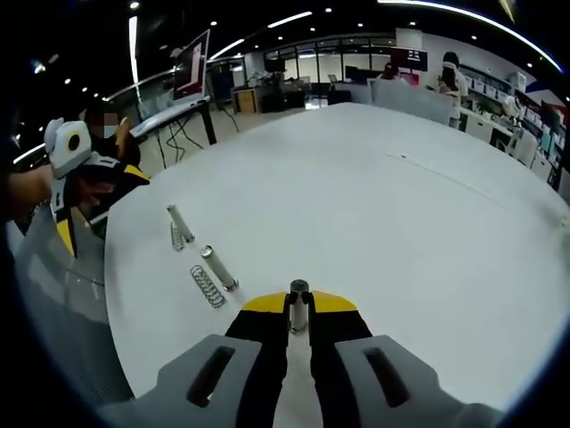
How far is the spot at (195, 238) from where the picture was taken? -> 0.234 meters
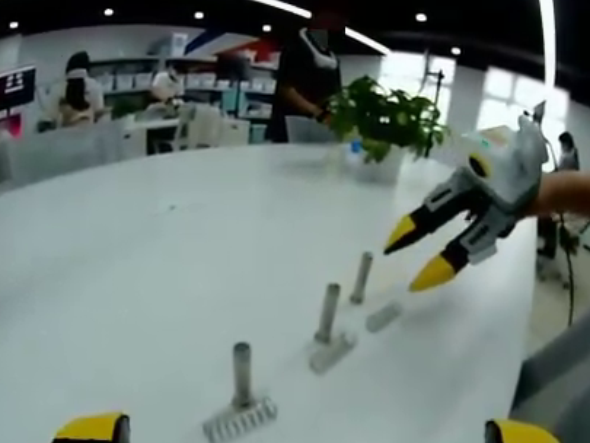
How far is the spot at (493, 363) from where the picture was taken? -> 0.239 meters
